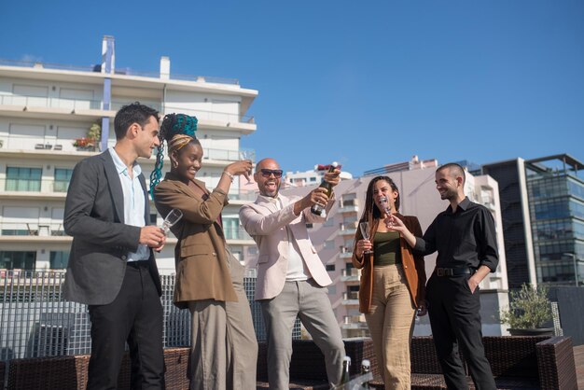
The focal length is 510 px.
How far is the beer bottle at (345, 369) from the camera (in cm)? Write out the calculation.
Edges: (347, 355), (344, 383)
Actual size ≈ 11.1 cm
Size in the image = √((347 − 344)² + (383 − 355)²) = 28 px
Depth = focal length × actual size / size in the image = 510 × 11.1 / 28 = 202.2 cm
